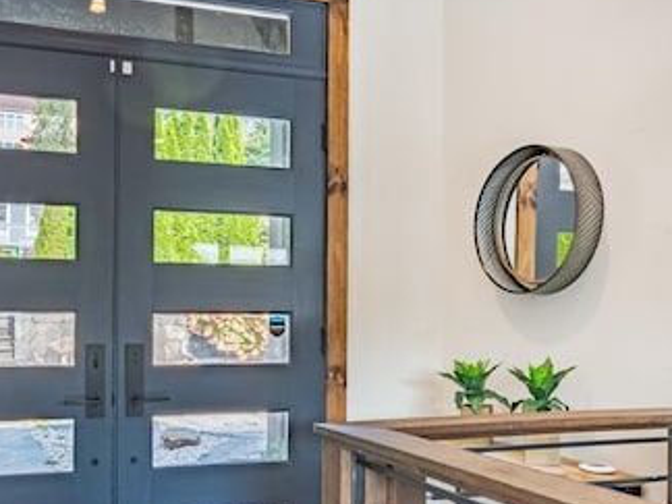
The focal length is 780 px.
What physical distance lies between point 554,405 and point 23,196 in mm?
2031

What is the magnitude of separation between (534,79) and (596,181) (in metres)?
0.54

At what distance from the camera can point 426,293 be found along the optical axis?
354cm

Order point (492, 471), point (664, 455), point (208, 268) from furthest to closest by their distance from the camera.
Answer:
point (208, 268) → point (664, 455) → point (492, 471)

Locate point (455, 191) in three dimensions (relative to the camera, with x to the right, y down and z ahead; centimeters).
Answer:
(50, -25, 353)

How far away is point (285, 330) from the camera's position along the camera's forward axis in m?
3.23

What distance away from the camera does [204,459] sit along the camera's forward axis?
302cm

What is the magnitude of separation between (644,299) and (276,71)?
1629mm

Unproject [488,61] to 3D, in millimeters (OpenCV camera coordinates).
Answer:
(604, -772, 3401)

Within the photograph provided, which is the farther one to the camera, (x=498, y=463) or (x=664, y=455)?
(x=664, y=455)

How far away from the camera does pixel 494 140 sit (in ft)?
11.0

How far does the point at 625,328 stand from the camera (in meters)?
2.74

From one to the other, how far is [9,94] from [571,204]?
2.07m

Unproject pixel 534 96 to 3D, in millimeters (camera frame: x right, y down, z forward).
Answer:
(732, -582, 3173)

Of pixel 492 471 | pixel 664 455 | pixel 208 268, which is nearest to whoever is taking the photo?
pixel 492 471

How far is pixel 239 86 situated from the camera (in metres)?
3.20

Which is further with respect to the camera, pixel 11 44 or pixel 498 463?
pixel 11 44

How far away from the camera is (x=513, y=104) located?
129 inches

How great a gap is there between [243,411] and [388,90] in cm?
152

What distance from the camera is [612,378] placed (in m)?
2.78

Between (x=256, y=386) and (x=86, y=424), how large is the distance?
703mm

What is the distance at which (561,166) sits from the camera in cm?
300

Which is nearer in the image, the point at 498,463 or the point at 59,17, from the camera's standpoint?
the point at 498,463
